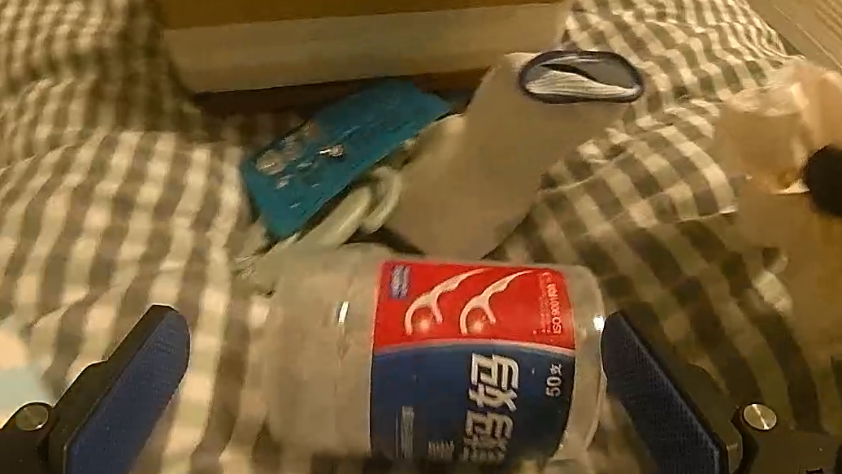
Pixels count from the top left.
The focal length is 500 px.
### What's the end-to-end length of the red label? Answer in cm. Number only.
5.0

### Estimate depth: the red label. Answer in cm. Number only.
12.3

